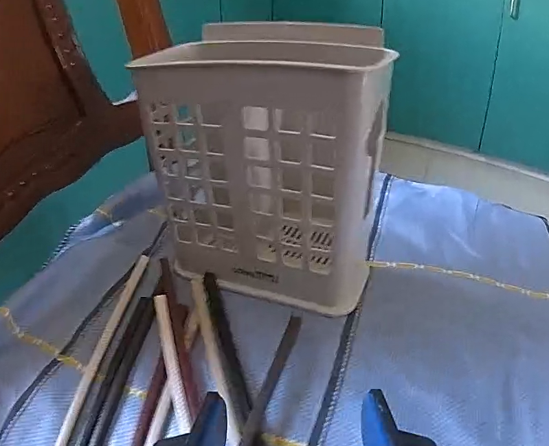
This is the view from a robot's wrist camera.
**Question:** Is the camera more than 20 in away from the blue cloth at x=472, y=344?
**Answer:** No

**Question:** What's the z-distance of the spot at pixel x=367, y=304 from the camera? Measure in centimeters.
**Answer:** 27.0

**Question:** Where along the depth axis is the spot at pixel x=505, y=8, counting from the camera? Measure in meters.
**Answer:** 1.204

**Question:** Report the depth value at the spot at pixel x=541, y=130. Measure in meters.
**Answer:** 1.364

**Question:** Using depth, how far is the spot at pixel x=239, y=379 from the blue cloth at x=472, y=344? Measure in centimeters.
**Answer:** 14.5

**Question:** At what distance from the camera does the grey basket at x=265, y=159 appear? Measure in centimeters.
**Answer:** 22.4

